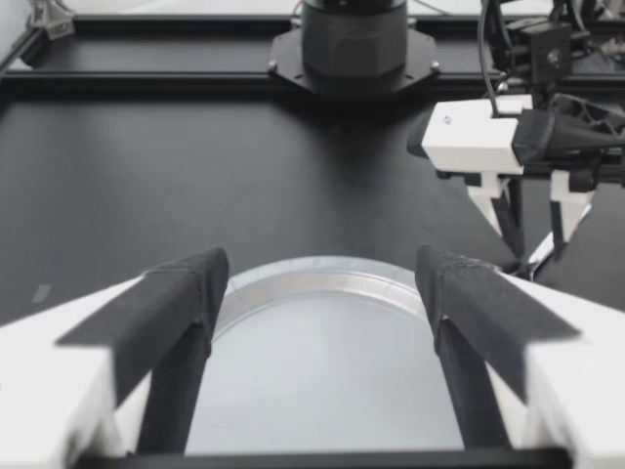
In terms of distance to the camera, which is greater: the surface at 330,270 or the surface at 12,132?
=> the surface at 12,132
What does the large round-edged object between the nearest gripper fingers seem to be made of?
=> Shiny metal
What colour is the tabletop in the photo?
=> Black
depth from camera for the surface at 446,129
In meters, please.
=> 0.440 metres
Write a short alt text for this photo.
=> A wrist camera looks between two gripper fingers at a round silver object on a dark table, with another robot gripper at the upper right.
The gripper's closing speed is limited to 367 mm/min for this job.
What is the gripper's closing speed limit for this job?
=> 367 mm/min
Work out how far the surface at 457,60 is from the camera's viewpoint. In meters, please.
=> 0.771 metres
